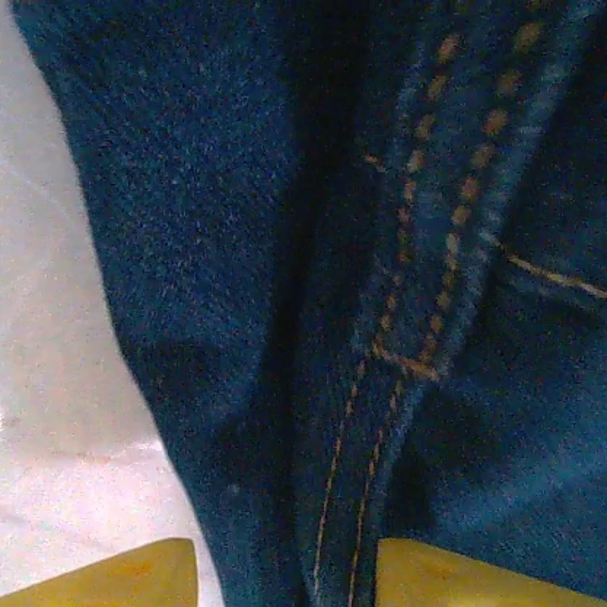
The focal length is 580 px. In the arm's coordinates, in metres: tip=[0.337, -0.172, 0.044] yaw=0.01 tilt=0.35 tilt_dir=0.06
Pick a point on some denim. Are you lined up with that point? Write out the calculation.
Denim: at (353, 167)
Going straight down, the gripper lands at: (256, 506)
Error right in the image ≈ 0.017 m
Error up in the image ≈ 0.061 m
Image right, in the arm's axes = (cos(yaw), sin(yaw)) = (cos(0.01), sin(0.01)) = (1.000, 0.010)
Image up, in the arm's axes = (-sin(yaw), cos(yaw)) = (-0.010, 1.000)
Move = error right × image right + error up × image up = 0.017 × (1.000, 0.010) + 0.061 × (-0.010, 1.000) = (0.016, 0.061) m
Goal = tip + move = (0.337, -0.172) + (0.016, 0.061) = (0.353, -0.111) m
Distance to move = √(0.016² + 0.061²) = 0.063 m
Lined up (within 0.02 m)? 0.063 ≥ 0.02, so no
